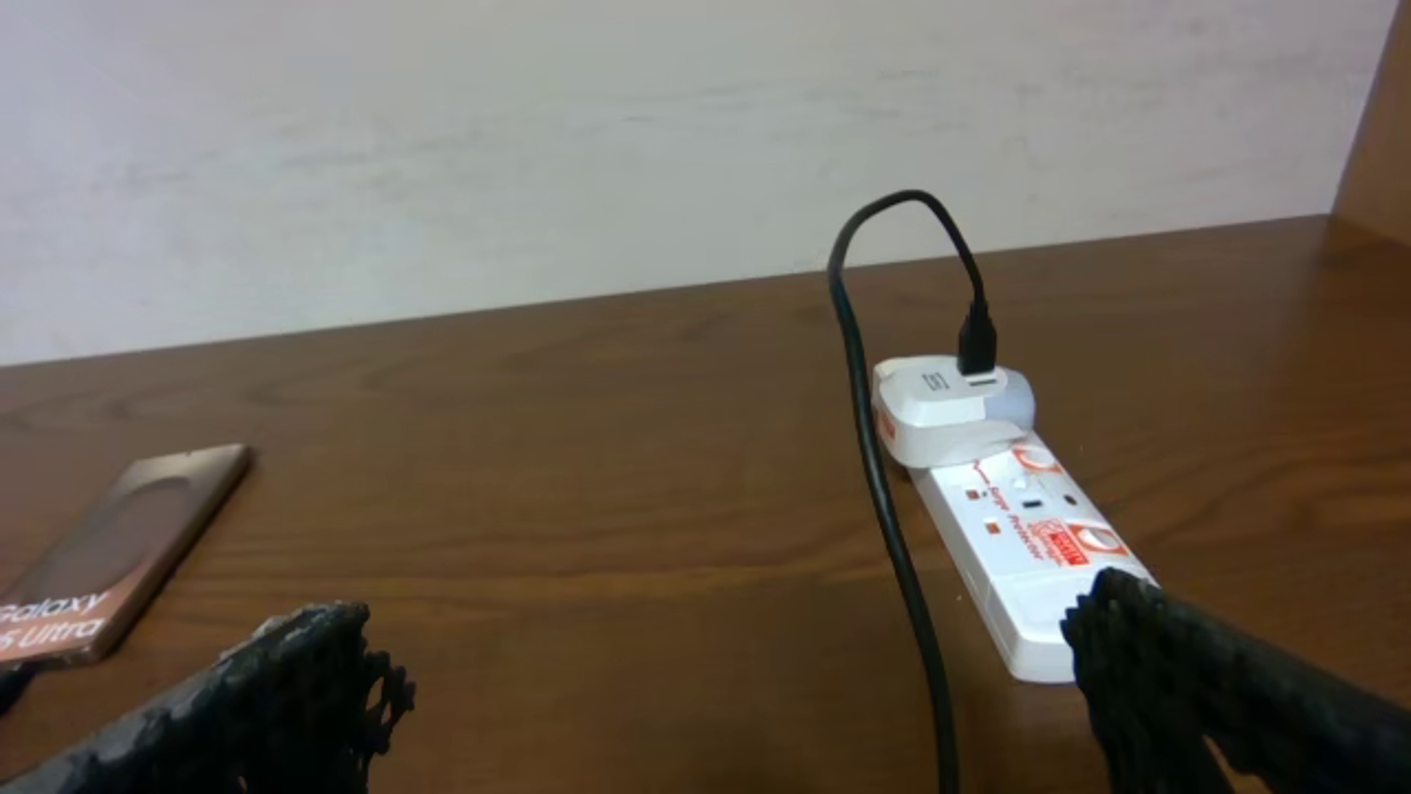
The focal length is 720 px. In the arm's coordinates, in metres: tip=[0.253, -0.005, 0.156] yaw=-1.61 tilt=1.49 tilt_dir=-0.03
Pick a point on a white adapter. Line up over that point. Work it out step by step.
White adapter: at (1030, 539)
Where the gripper would land: below the image
Error right in the image ≈ 0.122 m
Error up in the image ≈ 0.162 m
Image right, in the arm's axes = (cos(yaw), sin(yaw)) = (cos(-1.61), sin(-1.61)) = (-0.039, -0.999)
Image up, in the arm's axes = (-sin(yaw), cos(yaw)) = (0.999, -0.039)
Move = error right · image right + error up · image up = 0.122 · (-0.039, -0.999) + 0.162 · (0.999, -0.039) = (0.157, -0.128) m
Goal = tip + move = (0.253, -0.005) + (0.157, -0.128) = (0.410, -0.133) m
Distance to move = √(0.157² + (-0.128)²) = 0.203 m
Already lined up (within 0.02 m)? 0.203 ≥ 0.02, so no
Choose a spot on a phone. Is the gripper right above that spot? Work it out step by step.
Phone: at (71, 607)
Where the gripper would land: below the image
Error right in the image ≈ -0.321 m
Error up in the image ≈ 0.178 m
Image right, in the arm's axes = (cos(yaw), sin(yaw)) = (cos(-1.61), sin(-1.61)) = (-0.039, -0.999)
Image up, in the arm's axes = (-sin(yaw), cos(yaw)) = (0.999, -0.039)
Move = error right · image right + error up · image up = -0.321 · (-0.039, -0.999) + 0.178 · (0.999, -0.039) = (0.190, 0.314) m
Goal = tip + move = (0.253, -0.005) + (0.190, 0.314) = (0.443, 0.309) m
Distance to move = √(0.190² + 0.314²) = 0.367 m
Lined up (within 0.02 m)? 0.367 ≥ 0.02, so no
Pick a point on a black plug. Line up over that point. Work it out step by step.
Black plug: at (977, 331)
Where the gripper would land: below the image
Error right in the image ≈ 0.120 m
Error up in the image ≈ 0.239 m
Image right, in the arm's axes = (cos(yaw), sin(yaw)) = (cos(-1.61), sin(-1.61)) = (-0.039, -0.999)
Image up, in the arm's axes = (-sin(yaw), cos(yaw)) = (0.999, -0.039)
Move = error right · image right + error up · image up = 0.120 · (-0.039, -0.999) + 0.239 · (0.999, -0.039) = (0.234, -0.129) m
Goal = tip + move = (0.253, -0.005) + (0.234, -0.129) = (0.487, -0.134) m
Distance to move = √(0.234² + (-0.129)²) = 0.267 m
Already lined up (within 0.02 m)? 0.267 ≥ 0.02, so no
